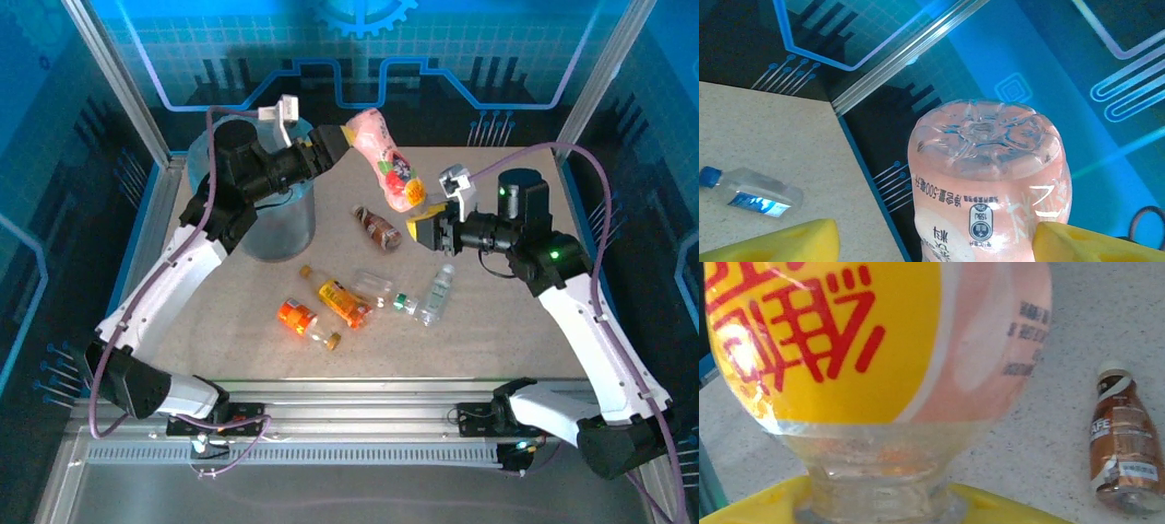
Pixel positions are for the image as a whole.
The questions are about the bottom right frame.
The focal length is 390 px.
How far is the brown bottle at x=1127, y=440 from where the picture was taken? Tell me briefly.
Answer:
Roughly 0.351 meters.
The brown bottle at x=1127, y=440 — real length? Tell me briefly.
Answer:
0.155 meters end to end.
